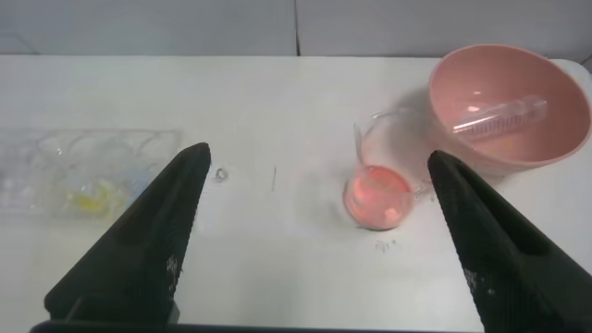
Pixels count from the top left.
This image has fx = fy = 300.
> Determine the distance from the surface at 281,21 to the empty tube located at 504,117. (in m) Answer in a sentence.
My estimate is 0.291 meters.
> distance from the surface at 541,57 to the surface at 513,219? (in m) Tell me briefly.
Straight line: 0.332 meters.
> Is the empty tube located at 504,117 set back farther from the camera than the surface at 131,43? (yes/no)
No
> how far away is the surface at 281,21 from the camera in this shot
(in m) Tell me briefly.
0.382 meters, roughly.
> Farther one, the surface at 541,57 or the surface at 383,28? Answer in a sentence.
The surface at 383,28 lies farther out.
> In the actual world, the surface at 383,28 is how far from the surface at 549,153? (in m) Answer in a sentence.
It comes to 0.233 meters.
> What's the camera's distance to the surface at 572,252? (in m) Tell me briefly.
Roughly 0.297 meters from the viewpoint.
